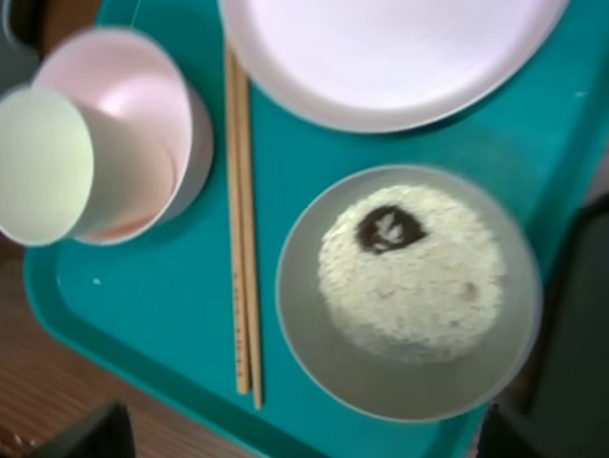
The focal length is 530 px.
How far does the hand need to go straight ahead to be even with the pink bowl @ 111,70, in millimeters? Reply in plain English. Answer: Approx. 262 millimetres.
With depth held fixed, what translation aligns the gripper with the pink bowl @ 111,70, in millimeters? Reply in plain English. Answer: Just 120 millimetres to the left and 32 millimetres up.
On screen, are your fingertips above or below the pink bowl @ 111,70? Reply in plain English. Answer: In the picture, the fingertips are below the pink bowl @ 111,70.
